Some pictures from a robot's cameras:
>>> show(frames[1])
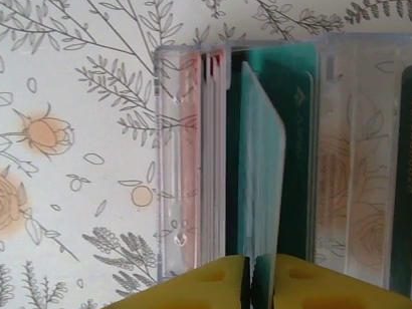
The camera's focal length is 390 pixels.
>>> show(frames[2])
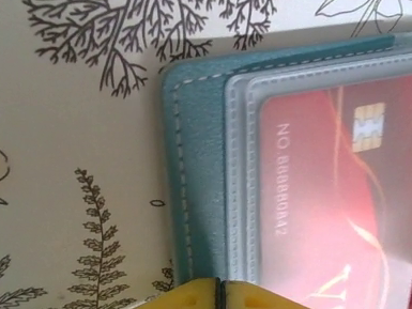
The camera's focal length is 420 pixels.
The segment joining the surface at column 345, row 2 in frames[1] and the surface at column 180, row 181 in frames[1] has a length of 4.1 in.
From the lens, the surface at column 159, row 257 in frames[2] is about 3.7 in away.
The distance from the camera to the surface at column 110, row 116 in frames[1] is 6.7 in.
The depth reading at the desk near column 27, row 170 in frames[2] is 2.9 in.
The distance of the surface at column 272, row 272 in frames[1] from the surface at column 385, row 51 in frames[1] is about 4.8 in.
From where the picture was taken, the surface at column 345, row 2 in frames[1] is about 6.1 in away.
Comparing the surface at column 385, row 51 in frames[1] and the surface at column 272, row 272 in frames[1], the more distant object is the surface at column 385, row 51 in frames[1].
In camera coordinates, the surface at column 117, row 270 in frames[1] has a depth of 7.2 in.
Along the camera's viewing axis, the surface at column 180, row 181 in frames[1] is 6.8 in out.
